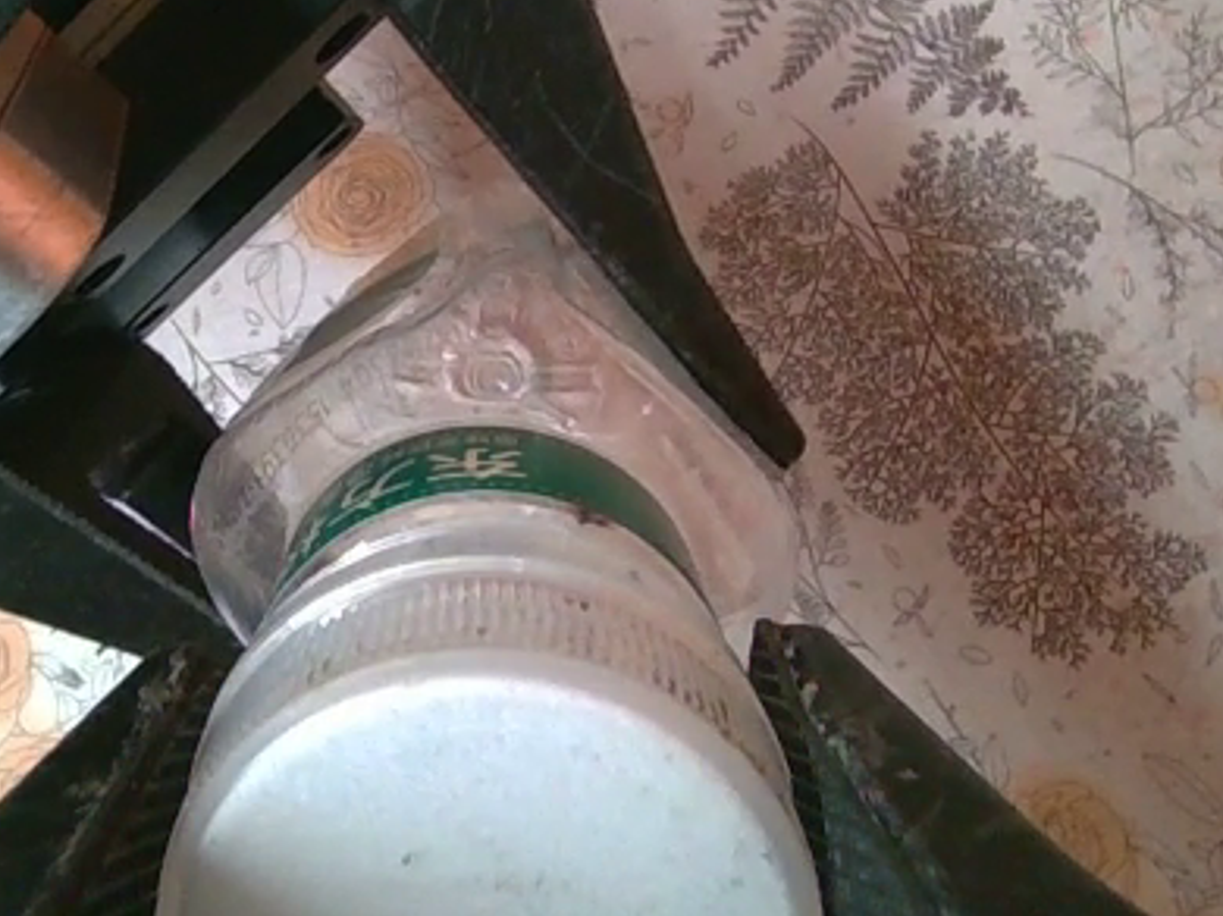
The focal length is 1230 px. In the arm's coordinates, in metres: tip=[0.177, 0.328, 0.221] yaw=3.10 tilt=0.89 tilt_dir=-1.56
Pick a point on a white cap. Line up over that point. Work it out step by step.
White cap: pixel (500, 861)
Where the gripper would land: (481, 696)
Gap right in the picture ~ 0.002 m
Gap up in the picture ~ -0.011 m
Picture right, in the arm's axes = (cos(yaw), sin(yaw)) = (cos(3.10), sin(3.10)) = (-0.999, 0.042)
Picture up, in the arm's axes = (-sin(yaw), cos(yaw)) = (-0.042, -0.999)
Move = gap right * picture right + gap up * picture up = 0.002 * (-0.999, 0.042) + (-0.011) * (-0.042, -0.999) = (-0.002, 0.011) m
Target = tip + move = (0.177, 0.328) + (-0.002, 0.011) = (0.175, 0.339) m
Length of the move = sqrt((-0.002)**2 + 0.011**2) = 0.011 m
Lined up already (within 0.02 m)? 0.011 < 0.02, so yes
